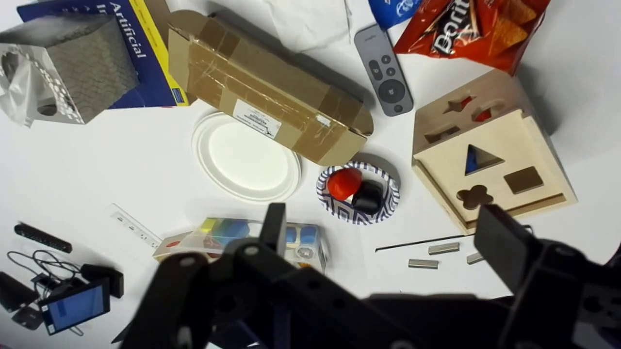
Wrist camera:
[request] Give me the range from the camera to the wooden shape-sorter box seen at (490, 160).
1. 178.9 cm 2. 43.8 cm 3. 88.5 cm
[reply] 2
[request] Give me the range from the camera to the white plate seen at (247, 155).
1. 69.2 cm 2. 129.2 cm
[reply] 1
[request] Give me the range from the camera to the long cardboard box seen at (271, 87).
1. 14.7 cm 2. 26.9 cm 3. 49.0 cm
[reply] 3
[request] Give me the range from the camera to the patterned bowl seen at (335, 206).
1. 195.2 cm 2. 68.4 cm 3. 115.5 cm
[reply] 2
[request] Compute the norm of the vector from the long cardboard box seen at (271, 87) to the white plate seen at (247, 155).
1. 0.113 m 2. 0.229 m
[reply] 2
